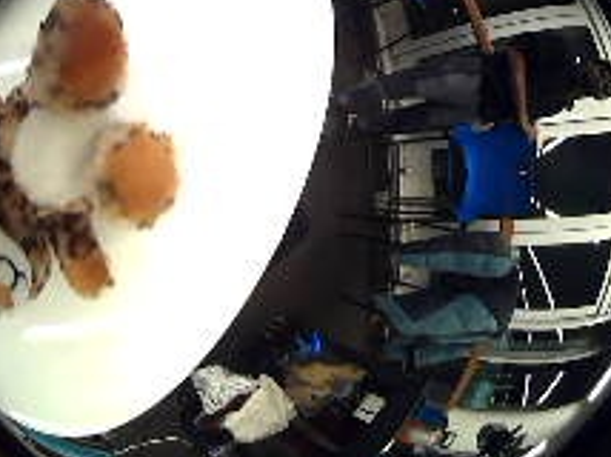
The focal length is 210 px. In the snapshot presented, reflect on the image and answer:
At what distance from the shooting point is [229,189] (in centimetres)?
15.4

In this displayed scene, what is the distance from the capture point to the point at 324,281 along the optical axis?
1.43 metres

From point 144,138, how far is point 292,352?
1.11 m

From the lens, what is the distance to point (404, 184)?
2137mm

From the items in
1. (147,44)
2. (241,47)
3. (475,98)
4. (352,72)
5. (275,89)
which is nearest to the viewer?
(147,44)

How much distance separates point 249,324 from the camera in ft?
3.51

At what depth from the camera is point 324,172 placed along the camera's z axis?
1.30 m

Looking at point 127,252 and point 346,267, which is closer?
point 127,252

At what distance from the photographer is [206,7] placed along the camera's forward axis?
9.7 cm

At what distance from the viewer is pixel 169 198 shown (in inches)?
2.86

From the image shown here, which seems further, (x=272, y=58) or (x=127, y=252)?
(x=272, y=58)

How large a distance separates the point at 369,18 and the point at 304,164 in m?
2.76

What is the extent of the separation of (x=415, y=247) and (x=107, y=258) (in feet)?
3.92

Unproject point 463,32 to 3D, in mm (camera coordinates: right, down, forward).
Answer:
(1649, -1718, 1152)

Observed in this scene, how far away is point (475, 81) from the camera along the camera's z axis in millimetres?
615

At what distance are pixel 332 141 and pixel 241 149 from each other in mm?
1306

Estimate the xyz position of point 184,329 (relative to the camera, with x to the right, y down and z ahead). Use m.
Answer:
(-0.089, 0.084, 0.147)

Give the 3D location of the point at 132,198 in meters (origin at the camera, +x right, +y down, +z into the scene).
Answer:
(-0.057, -0.006, 0.057)

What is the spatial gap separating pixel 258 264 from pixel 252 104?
137 millimetres

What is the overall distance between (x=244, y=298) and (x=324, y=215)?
119.6 centimetres

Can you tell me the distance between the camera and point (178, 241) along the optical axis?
0.14 metres

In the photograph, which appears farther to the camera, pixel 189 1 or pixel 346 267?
pixel 346 267

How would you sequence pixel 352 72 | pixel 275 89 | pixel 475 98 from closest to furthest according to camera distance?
pixel 275 89
pixel 475 98
pixel 352 72
